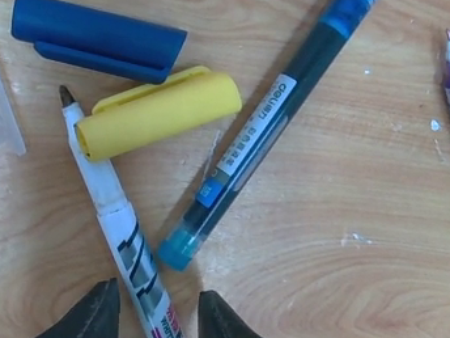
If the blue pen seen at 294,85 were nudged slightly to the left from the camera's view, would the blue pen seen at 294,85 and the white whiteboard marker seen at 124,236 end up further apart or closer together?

closer together

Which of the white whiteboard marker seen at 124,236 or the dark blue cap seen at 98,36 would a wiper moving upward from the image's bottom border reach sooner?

the white whiteboard marker

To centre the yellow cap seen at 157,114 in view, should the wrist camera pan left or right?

left

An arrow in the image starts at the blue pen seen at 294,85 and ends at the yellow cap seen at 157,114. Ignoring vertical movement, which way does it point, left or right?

left

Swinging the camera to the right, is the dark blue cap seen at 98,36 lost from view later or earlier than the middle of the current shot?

earlier

